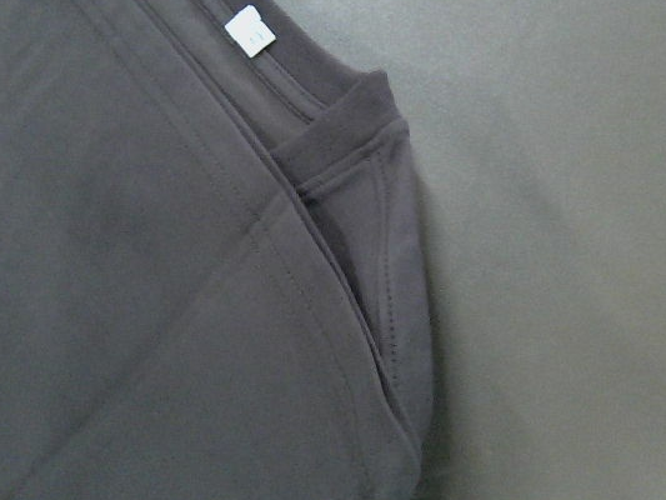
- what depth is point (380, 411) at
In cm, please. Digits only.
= 18.1
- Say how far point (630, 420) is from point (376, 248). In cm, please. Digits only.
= 9.8
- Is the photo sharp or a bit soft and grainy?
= The photo is a bit soft and grainy.
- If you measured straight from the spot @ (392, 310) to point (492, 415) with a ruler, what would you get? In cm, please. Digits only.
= 5.0
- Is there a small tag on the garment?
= Yes, there is a small tag near the top of the garment.
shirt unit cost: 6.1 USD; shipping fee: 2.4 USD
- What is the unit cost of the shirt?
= The unit cost of the shirt is 6.1 USD.
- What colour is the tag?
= The tag is white.
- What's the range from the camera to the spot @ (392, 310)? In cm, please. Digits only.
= 18.7
